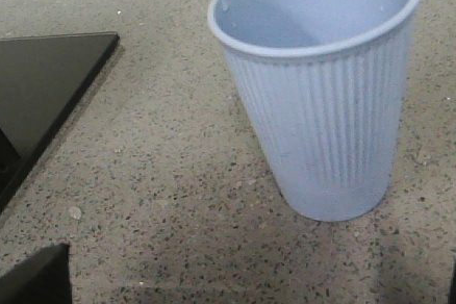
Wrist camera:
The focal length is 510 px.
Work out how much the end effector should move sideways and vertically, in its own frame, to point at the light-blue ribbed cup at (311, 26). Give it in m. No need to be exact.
It's 0.02 metres to the right and 0.04 metres up.
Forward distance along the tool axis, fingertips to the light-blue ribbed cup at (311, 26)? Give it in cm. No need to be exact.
Approx. 15 centimetres.
